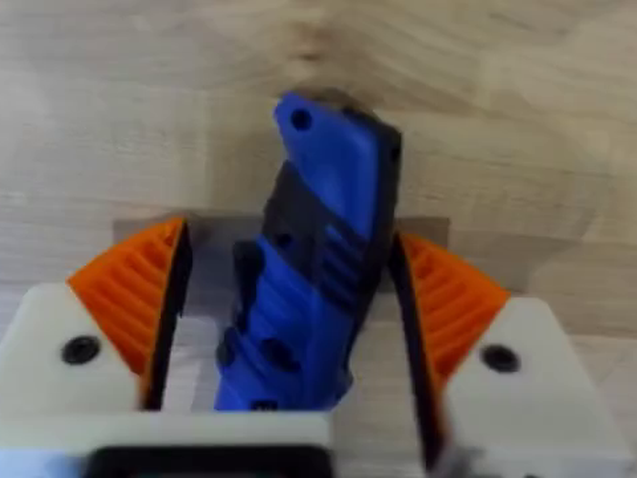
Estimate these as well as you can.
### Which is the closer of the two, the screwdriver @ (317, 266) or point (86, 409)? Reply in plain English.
Weighing the screwdriver @ (317, 266) against point (86, 409) for camera distance, the nearer is point (86, 409).

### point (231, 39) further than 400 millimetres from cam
no

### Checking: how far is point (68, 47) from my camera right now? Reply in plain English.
The camera sees point (68, 47) at a depth of 171 millimetres.

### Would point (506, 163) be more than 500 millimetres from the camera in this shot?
no

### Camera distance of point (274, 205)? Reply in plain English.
In camera coordinates, point (274, 205) has a depth of 195 millimetres.

